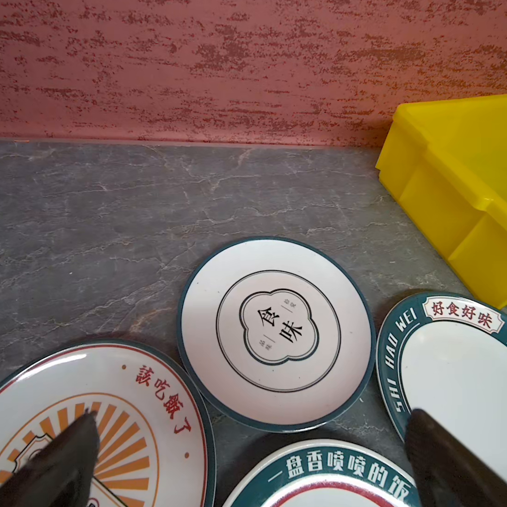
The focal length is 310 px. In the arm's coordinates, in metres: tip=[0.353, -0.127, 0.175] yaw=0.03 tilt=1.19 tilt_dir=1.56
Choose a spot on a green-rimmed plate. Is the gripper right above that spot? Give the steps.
Green-rimmed plate: pixel (463, 365)
Spot straight below the gripper: (228, 494)
Error right in the image ≈ 0.214 m
Error up in the image ≈ 0.090 m
Image right, in the arm's axes = (cos(yaw), sin(yaw)) = (cos(0.03), sin(0.03)) = (1.000, 0.030)
Image up, in the arm's axes = (-sin(yaw), cos(yaw)) = (-0.030, 1.000)
Move = error right * image right + error up * image up = 0.214 * (1.000, 0.030) + 0.090 * (-0.030, 1.000) = (0.211, 0.096) m
New position = tip + move = (0.353, -0.127) + (0.211, 0.096) = (0.564, -0.031) m
Length of the move = sqrt(0.211^2 + 0.096^2) = 0.232 m
Lined up (within 0.02 m)? 0.232 >= 0.02, so no
